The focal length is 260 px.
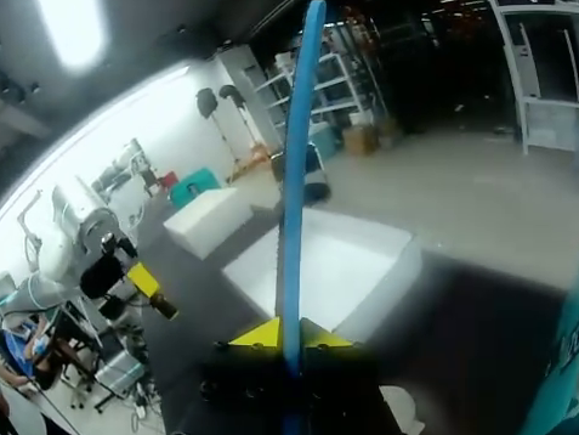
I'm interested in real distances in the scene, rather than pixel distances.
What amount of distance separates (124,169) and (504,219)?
2.453 metres

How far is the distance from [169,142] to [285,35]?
296.7 centimetres

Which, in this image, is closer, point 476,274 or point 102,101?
point 476,274

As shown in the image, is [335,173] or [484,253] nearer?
[484,253]

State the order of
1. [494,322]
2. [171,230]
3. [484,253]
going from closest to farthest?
[494,322] < [171,230] < [484,253]

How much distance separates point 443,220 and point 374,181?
1.031 meters

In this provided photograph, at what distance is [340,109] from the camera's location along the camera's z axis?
143.84 inches

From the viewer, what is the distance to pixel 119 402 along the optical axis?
1.360m

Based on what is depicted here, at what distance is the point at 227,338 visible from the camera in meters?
0.560

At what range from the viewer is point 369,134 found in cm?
311.0

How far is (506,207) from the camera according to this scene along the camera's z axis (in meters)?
1.344

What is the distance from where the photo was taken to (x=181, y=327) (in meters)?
0.672

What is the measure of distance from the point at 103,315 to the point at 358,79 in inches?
152.15

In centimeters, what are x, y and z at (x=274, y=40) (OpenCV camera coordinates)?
(-30.5, -350.5, 420.3)

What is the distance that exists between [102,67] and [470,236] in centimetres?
536.0

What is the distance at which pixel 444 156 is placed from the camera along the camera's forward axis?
2.291 metres

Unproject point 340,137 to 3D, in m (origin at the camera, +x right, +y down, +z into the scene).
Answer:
(0.790, -1.248, 3.822)

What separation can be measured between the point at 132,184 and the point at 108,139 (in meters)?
0.992

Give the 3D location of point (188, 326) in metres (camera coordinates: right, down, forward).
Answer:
(-0.298, 0.317, 0.665)

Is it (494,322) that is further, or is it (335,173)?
(335,173)

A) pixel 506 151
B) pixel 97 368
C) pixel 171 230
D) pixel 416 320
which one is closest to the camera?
pixel 416 320

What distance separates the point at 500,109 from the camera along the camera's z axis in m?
2.519

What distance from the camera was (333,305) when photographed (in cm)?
49.9
